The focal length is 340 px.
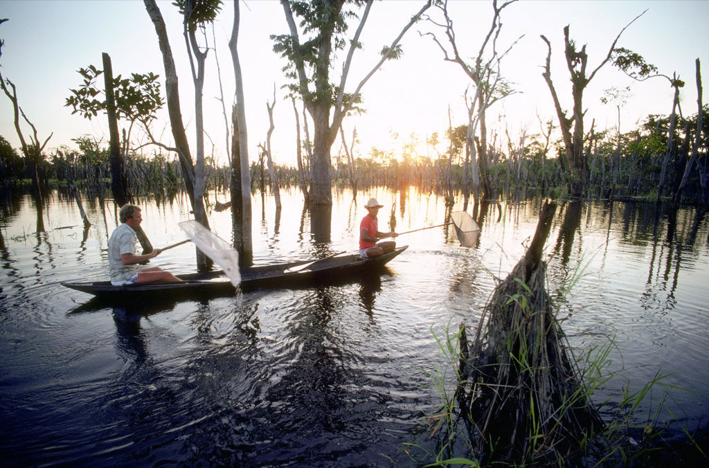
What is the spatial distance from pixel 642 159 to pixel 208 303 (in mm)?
48815

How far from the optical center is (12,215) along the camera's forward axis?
52.6 feet

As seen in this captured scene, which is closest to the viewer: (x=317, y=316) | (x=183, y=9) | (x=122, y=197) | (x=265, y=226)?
(x=317, y=316)

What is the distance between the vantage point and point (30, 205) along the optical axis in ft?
69.2

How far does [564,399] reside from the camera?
2471 mm

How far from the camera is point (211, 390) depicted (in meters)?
3.54

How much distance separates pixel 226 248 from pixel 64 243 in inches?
361

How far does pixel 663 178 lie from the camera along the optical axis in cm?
2509

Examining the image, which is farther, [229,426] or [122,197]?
[122,197]

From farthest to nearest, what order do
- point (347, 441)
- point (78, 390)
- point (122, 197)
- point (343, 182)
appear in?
point (343, 182), point (122, 197), point (78, 390), point (347, 441)

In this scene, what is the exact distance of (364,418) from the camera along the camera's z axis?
3.16 meters

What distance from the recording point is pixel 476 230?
7434mm

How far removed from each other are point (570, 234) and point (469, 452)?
12.3 m

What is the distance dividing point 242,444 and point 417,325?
297 cm

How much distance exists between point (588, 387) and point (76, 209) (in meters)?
24.4

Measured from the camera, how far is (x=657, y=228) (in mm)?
14133

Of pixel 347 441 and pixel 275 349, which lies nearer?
pixel 347 441

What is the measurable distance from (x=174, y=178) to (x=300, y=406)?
102ft

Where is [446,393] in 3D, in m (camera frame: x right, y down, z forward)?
(0.95, 1.64, 3.51)

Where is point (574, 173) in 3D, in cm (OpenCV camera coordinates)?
(1411, -389, 2194)

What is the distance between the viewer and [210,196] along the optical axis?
3275 cm

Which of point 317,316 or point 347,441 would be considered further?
point 317,316

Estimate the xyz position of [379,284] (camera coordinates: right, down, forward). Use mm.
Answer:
(530, 1068, 7168)
